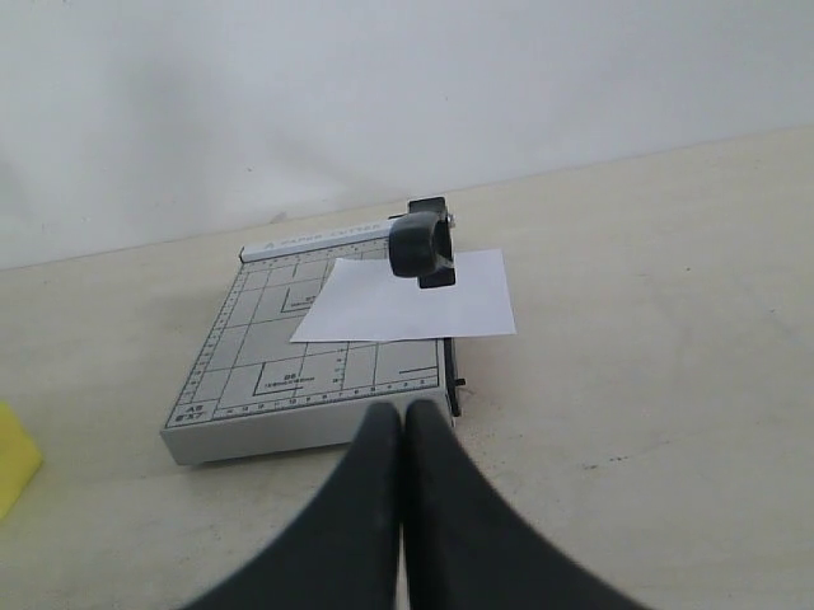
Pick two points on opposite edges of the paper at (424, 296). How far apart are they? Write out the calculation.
Real span ~ 14.5 cm
Edges: (313, 304), (507, 291)
Span in pixels = sqrt((507 - 313)**2 + (304 - 291)**2) = 194 px
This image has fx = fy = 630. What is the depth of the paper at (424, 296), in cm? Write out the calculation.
Distance from the camera = focal length * real span / span in pixels = 630 * 14.5 / 194 = 47.1 cm
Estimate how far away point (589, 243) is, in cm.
53.4
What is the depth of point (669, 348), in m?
0.41
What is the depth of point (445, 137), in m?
0.66
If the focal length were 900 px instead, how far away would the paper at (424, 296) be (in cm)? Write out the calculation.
Distance from the camera = focal length * real span / span in pixels = 900 * 14.5 / 194 = 67.3 cm
